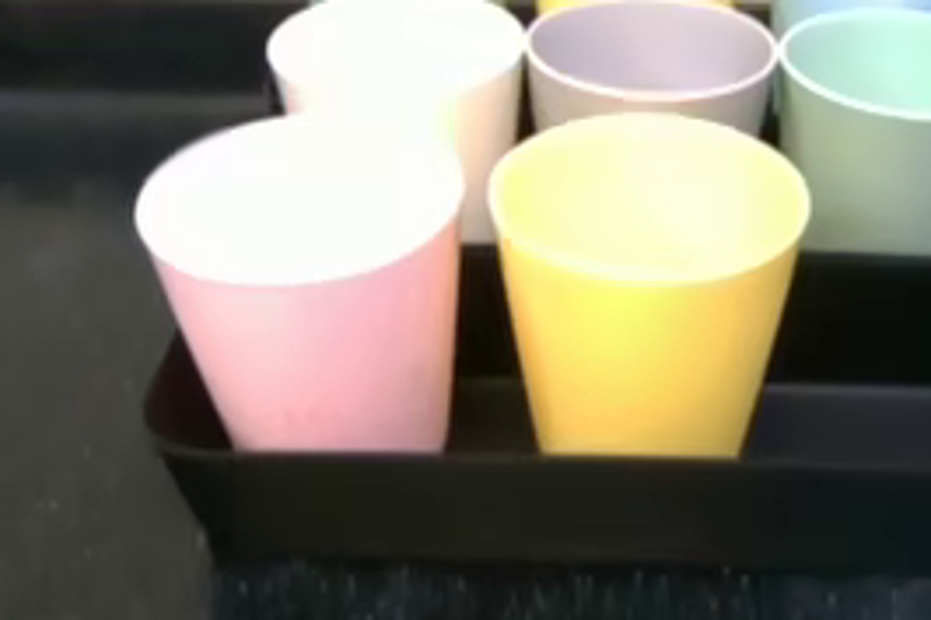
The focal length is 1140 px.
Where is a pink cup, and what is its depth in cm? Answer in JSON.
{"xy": [313, 288], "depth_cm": 23.9}
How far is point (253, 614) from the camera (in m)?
0.28
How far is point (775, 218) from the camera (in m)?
0.28
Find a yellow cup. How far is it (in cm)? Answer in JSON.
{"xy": [642, 281], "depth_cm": 23.8}
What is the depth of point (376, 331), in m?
0.25
